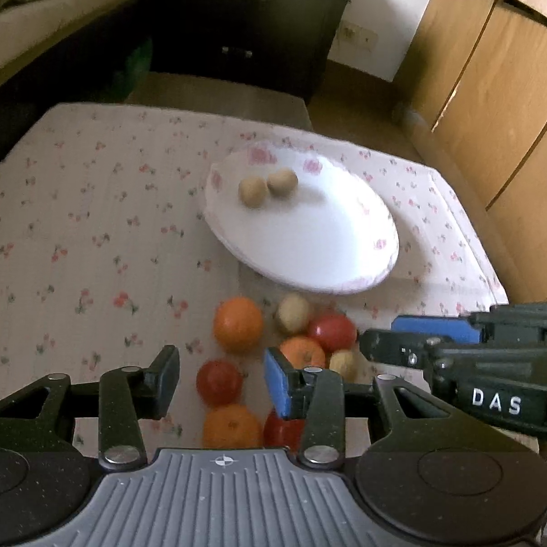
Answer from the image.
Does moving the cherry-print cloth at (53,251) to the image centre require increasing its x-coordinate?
yes

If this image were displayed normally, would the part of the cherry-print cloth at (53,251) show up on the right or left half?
left

